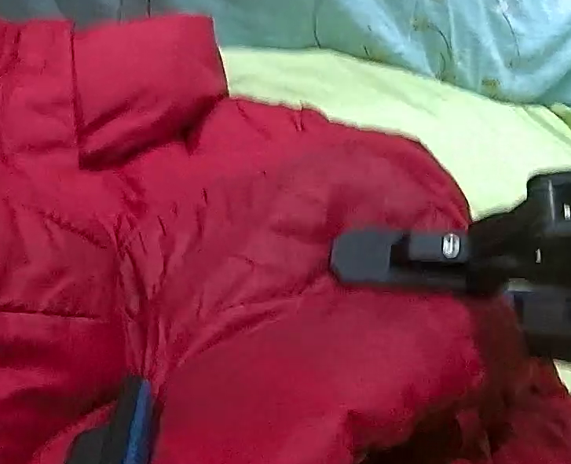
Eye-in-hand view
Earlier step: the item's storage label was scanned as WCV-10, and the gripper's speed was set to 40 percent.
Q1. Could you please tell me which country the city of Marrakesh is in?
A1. Morocco

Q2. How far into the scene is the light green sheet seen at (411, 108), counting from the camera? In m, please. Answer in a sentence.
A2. Its depth is about 0.455 m.

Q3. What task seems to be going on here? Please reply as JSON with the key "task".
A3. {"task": "handling a red padded jacket, possibly to fold or arrange it"}

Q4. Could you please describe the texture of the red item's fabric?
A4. Puffy, with stitched seams and puckers

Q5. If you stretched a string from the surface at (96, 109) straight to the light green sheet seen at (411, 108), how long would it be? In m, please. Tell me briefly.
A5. About 0.316 m.

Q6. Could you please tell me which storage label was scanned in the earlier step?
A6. WCV-10

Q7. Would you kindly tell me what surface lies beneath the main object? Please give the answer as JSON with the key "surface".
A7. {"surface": "pale yellow-green cloth, like a sheet"}

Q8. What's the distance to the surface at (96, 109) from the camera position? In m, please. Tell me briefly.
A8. Close to 0.238 m.

